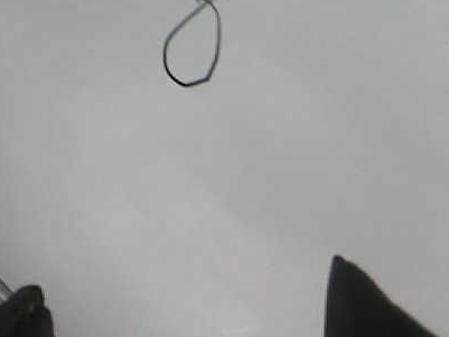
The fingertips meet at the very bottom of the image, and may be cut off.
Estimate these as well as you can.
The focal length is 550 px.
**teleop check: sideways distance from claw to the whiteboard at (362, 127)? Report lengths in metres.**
It comes to 0.096 metres right.

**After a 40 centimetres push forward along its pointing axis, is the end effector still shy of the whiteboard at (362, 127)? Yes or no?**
No.

